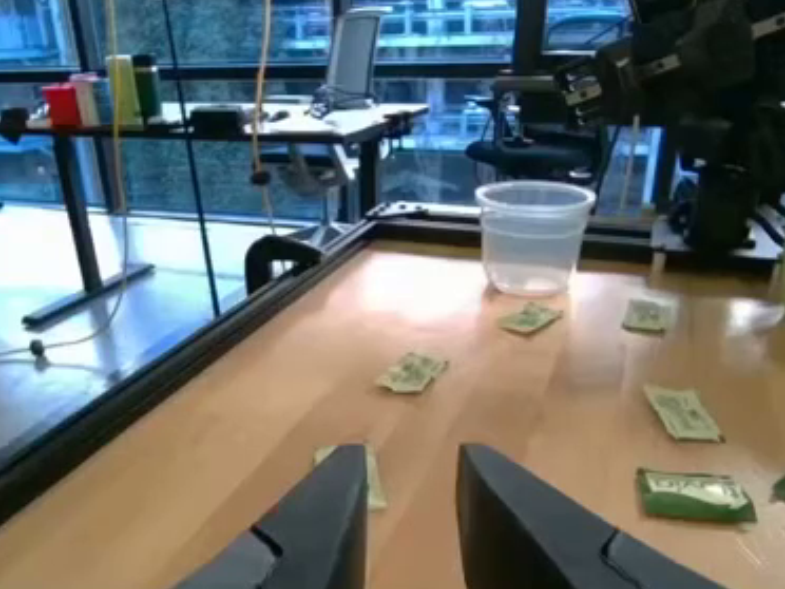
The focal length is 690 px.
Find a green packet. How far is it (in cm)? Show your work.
Position in the image: (680, 497)
Endpoints: (640, 492), (750, 501)
Apparent size = sqrt((750 - 640)**2 + (501 - 492)**2) = 110 px
Real size ~ 5.4 cm
Distance = focal length * real size / apparent size = 690 * 5.4 / 110 = 33.9 cm
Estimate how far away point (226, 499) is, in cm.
37.1
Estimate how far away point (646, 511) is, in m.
0.352
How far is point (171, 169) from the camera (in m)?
3.737
